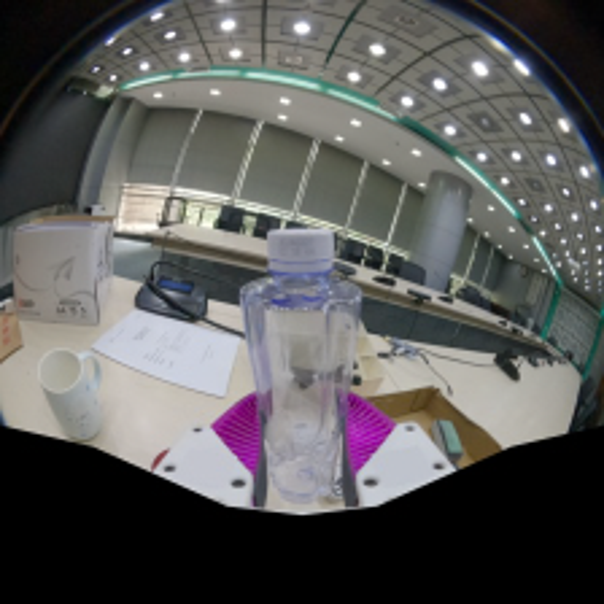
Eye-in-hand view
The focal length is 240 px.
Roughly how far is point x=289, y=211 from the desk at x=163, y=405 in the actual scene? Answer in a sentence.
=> In the real scene, point x=289, y=211 and the desk at x=163, y=405 are separated by 4.99 meters, point to point.
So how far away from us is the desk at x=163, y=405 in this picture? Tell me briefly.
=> The depth of the desk at x=163, y=405 is 0.29 meters.
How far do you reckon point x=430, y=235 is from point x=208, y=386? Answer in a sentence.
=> Measured in 3D, the distance from point x=430, y=235 to point x=208, y=386 is 4.56 meters.
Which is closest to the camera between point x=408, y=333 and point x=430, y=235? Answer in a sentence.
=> Of point x=408, y=333 and point x=430, y=235, the lower depth value goes to point x=408, y=333.
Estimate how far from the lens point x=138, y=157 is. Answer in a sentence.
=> In this image, the depth of point x=138, y=157 is roughly 3.25 meters.
